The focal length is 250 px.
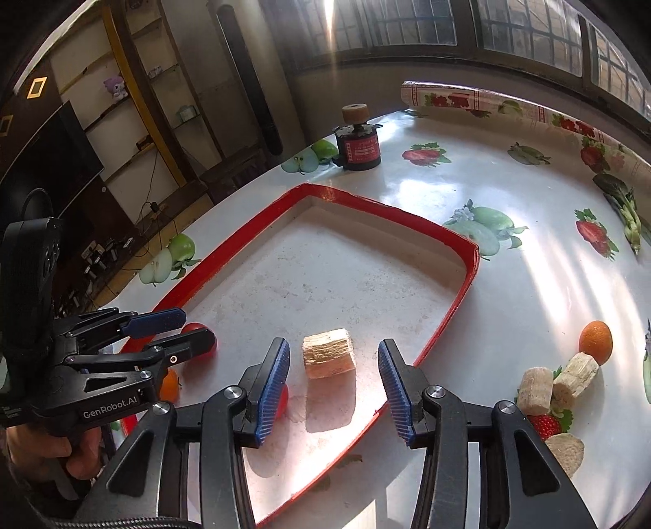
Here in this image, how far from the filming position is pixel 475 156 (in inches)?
11.75

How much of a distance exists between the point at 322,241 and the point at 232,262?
0.313 ft

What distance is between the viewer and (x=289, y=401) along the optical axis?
155 mm

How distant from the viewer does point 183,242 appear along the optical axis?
11.27 inches

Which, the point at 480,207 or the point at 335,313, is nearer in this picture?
the point at 335,313

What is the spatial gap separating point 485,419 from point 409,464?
0.08 metres

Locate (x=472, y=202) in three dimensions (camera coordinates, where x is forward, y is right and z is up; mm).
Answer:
(238, 156, 86)

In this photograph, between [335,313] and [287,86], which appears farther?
[287,86]

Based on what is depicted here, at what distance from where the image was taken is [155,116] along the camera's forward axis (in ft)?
3.81

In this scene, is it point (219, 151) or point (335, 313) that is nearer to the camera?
point (335, 313)

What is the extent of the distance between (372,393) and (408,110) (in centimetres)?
56.1

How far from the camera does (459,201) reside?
24.2 cm

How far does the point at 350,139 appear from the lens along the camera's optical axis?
0.29 m

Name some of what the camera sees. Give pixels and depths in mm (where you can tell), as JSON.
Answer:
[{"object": "strawberry", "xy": [544, 425]}, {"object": "pale woody chunk", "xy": [328, 353], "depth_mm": 145}]

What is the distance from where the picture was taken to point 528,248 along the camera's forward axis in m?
0.18

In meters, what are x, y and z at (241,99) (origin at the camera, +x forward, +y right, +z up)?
(1.462, -0.696, 1.393)

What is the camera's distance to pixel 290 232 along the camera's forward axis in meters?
0.26

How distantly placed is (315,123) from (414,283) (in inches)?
79.59
